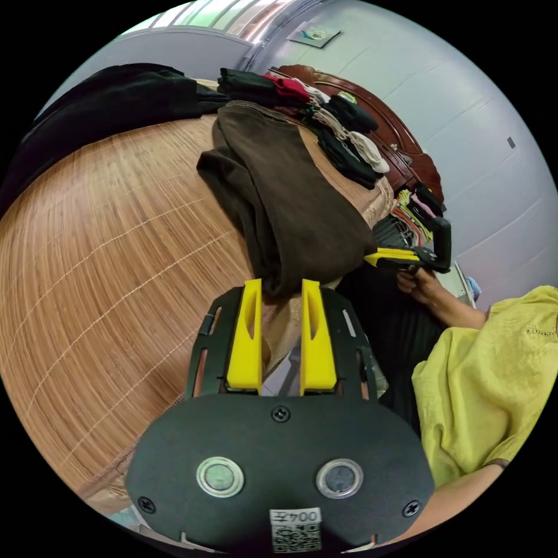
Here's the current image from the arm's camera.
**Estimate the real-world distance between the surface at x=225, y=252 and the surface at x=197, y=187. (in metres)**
Roughly 0.127 m.

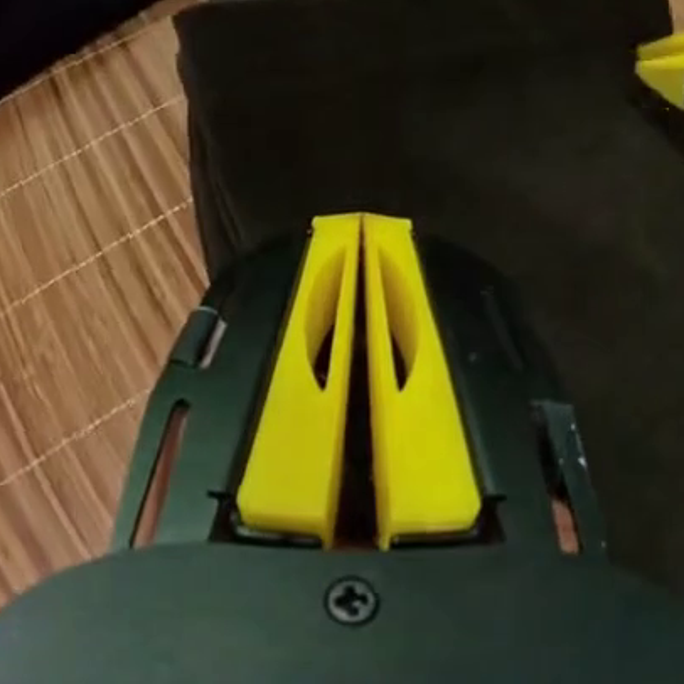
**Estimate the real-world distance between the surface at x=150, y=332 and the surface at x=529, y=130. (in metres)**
Roughly 0.191 m.

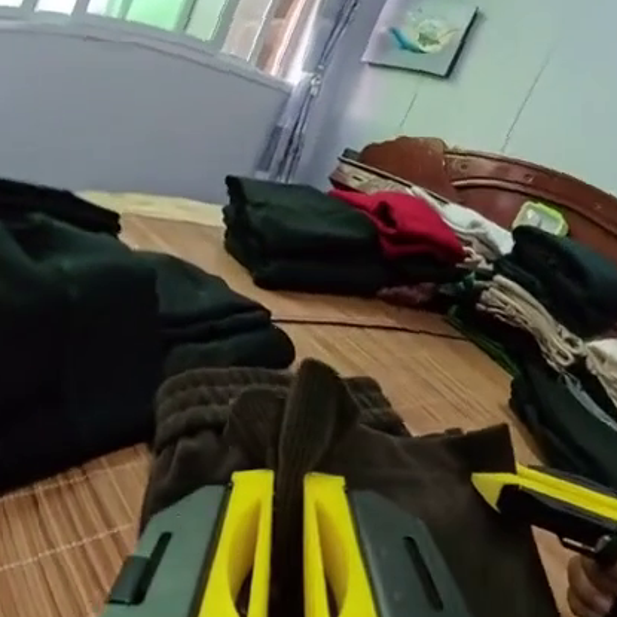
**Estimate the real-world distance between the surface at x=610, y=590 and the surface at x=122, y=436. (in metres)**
Roughly 0.391 m.

